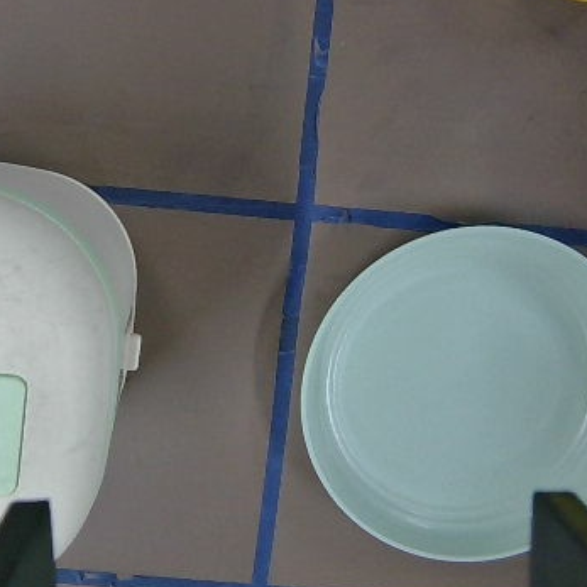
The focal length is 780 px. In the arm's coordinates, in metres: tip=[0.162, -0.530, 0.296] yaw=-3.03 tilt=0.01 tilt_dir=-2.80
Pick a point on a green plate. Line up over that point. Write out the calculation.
Green plate: at (479, 371)
Going straight down, the gripper lands at: (245, 281)
Gap right in the picture ≈ 0.139 m
Gap up in the picture ≈ -0.055 m
Picture right, in the arm's axes = (cos(yaw), sin(yaw)) = (cos(-3.03), sin(-3.03)) = (-0.994, -0.111)
Picture up, in the arm's axes = (-sin(yaw), cos(yaw)) = (0.111, -0.994)
Move = gap right × picture right + gap up × picture up = 0.139 × (-0.994, -0.111) + (-0.055) × (0.111, -0.994) = (-0.144, 0.039) m
New position = tip + move = (0.162, -0.530) + (-0.144, 0.039) = (0.018, -0.491) m
Distance to move = √((-0.144)² + 0.039²) = 0.149 m
Lined up before moving (within 0.02 m)? 0.149 ≥ 0.02, so no
